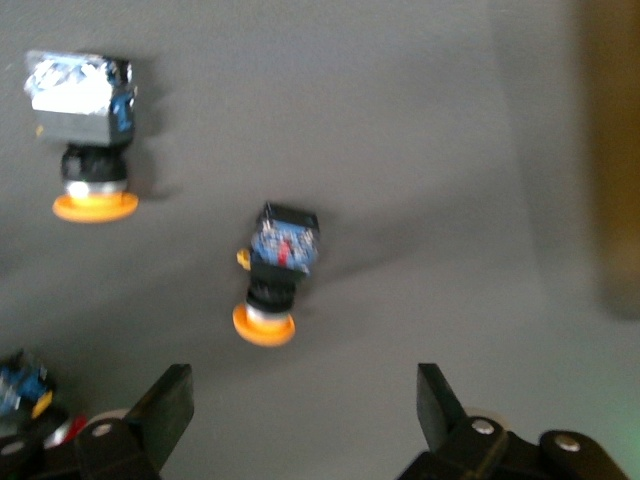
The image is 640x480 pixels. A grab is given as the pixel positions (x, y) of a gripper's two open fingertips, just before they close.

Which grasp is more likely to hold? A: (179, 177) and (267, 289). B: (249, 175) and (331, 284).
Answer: B

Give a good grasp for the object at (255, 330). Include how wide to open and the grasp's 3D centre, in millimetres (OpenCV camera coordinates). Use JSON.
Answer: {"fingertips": [[222, 308], [335, 247]], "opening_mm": 84, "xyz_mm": [-29, 24, 246]}

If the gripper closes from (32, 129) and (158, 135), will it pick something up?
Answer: Yes

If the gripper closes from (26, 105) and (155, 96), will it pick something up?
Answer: Yes

